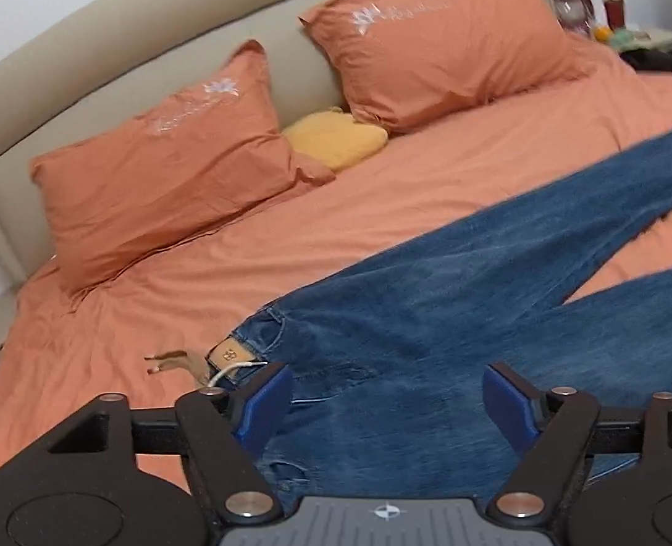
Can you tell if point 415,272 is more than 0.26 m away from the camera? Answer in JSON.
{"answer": true}
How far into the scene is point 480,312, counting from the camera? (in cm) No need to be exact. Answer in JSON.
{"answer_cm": 54}
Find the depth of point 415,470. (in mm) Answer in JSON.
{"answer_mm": 381}
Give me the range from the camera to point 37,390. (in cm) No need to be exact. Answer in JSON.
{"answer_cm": 70}
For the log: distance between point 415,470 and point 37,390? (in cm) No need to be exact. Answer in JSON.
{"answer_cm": 70}
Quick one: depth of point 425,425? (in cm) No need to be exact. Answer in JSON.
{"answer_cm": 42}
